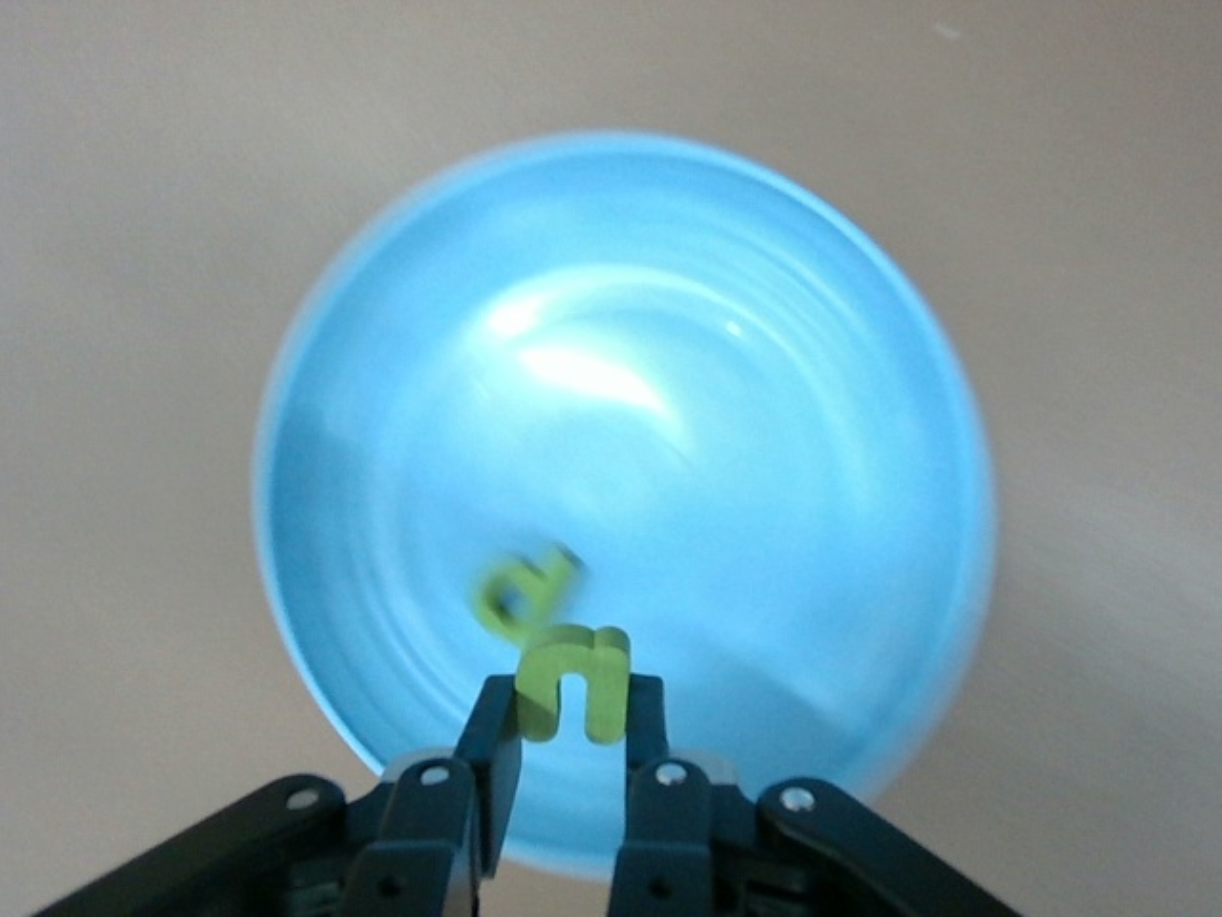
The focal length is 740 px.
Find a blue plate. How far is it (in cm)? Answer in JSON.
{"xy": [617, 348], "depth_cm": 21.7}
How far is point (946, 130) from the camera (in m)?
0.205
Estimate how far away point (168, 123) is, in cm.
24.1
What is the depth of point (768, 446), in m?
0.211
